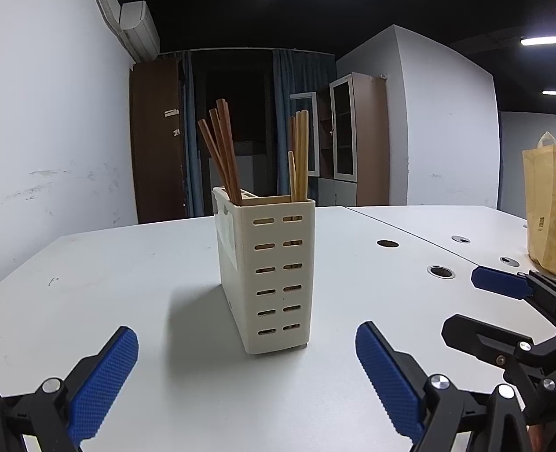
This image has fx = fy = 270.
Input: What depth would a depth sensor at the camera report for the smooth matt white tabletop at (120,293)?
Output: ~0.40 m.
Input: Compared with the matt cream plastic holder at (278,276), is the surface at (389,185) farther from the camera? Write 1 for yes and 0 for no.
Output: 1
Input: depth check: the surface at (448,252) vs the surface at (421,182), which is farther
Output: The surface at (421,182).
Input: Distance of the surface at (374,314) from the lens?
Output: ~0.35 m.
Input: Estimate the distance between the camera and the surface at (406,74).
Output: ~2.01 m.
